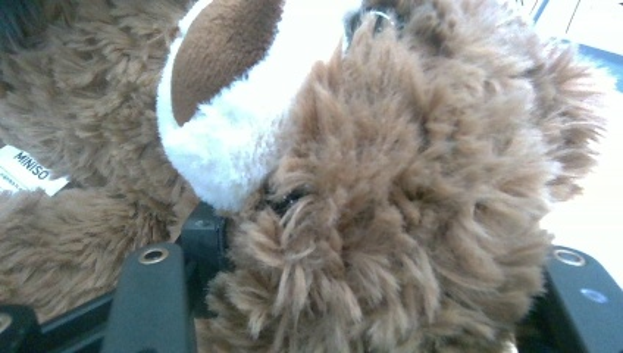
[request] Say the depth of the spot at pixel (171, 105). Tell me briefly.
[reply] Roughly 7cm from the viewpoint.
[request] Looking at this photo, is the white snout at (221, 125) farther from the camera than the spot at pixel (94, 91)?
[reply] No
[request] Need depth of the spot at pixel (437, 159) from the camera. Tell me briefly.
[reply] Roughly 6cm.
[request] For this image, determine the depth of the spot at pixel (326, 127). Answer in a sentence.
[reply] It's 7cm away.
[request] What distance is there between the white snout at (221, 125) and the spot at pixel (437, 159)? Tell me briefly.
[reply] Roughly 5cm in a straight line.
